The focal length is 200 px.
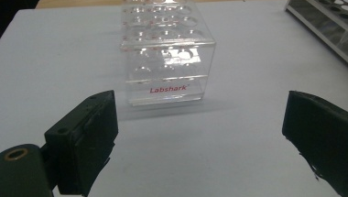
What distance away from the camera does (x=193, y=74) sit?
0.191m

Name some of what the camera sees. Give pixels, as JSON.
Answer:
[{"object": "clear rack", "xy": [167, 46]}]

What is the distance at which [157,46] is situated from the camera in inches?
6.31

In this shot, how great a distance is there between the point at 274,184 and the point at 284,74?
149 millimetres

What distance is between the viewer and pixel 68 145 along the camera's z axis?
6.2cm

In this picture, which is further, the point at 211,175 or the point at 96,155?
the point at 211,175

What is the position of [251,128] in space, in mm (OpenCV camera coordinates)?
(78, 30, 197)

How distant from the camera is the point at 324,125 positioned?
76mm

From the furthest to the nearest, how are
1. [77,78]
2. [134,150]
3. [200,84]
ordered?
[77,78], [200,84], [134,150]

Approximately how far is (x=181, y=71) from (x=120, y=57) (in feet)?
0.363

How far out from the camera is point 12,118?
0.194m

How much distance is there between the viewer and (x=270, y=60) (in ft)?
0.889

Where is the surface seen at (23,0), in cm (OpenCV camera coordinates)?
(-76.9, -50.1, 102.7)

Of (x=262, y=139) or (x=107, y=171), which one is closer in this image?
(x=107, y=171)

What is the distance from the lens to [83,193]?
68 mm

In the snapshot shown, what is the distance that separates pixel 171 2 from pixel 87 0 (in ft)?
0.892

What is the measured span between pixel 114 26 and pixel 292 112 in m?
0.288

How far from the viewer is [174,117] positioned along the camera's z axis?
202 mm
